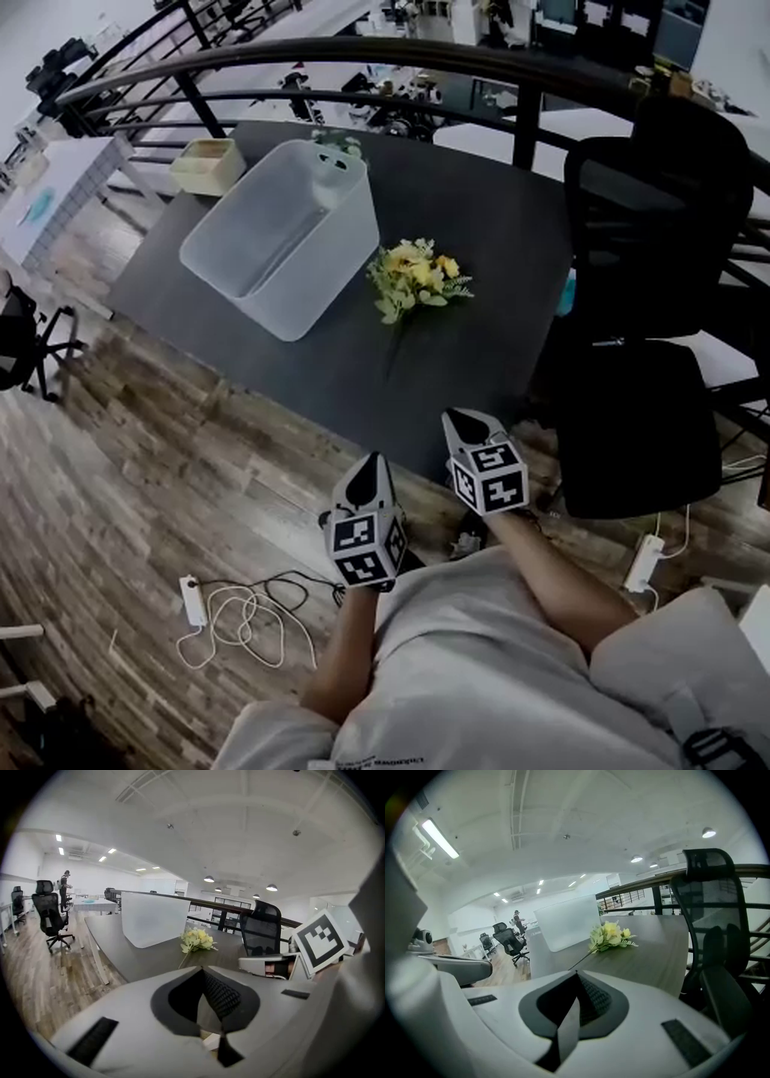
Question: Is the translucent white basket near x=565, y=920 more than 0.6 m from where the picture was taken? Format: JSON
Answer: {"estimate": false}

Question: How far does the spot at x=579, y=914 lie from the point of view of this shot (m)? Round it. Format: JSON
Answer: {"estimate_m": 0.46}

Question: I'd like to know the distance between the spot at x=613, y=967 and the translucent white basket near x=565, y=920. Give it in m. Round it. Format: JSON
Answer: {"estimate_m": 0.30}

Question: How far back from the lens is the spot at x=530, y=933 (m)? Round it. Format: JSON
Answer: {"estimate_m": 1.77}

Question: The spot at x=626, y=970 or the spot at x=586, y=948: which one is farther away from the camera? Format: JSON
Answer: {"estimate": "spot at x=586, y=948"}

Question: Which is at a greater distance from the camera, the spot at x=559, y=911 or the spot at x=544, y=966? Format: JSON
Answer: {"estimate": "spot at x=559, y=911"}

